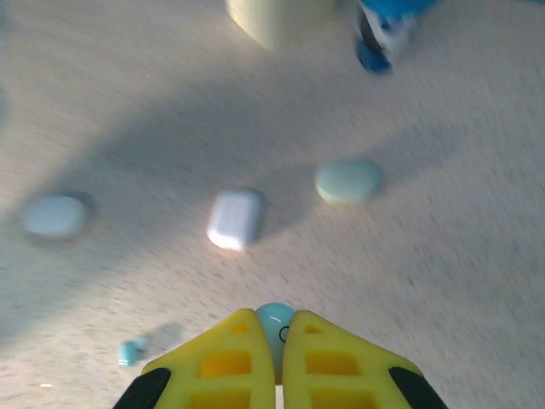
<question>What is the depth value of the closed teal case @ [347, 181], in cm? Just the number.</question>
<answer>31.8</answer>
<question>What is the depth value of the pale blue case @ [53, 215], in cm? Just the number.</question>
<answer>33.2</answer>
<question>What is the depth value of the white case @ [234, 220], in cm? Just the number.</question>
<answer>31.6</answer>
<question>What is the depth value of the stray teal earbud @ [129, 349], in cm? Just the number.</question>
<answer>28.6</answer>
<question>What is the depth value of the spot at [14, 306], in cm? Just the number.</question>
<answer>32.3</answer>
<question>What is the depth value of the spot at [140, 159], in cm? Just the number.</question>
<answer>38.1</answer>
